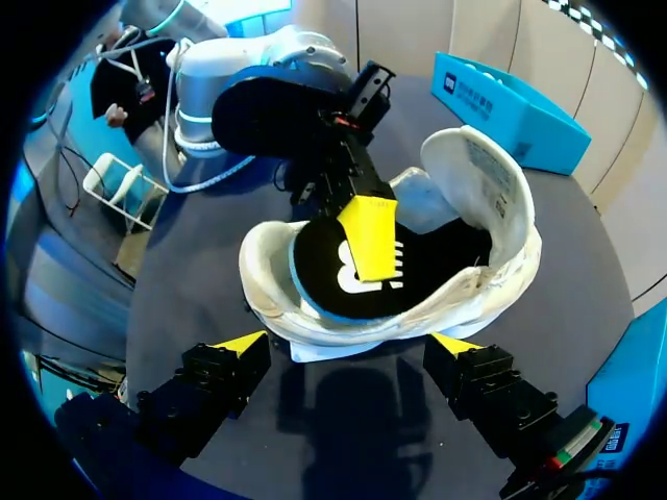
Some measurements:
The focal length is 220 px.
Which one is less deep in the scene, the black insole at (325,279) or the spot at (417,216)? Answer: the black insole at (325,279)
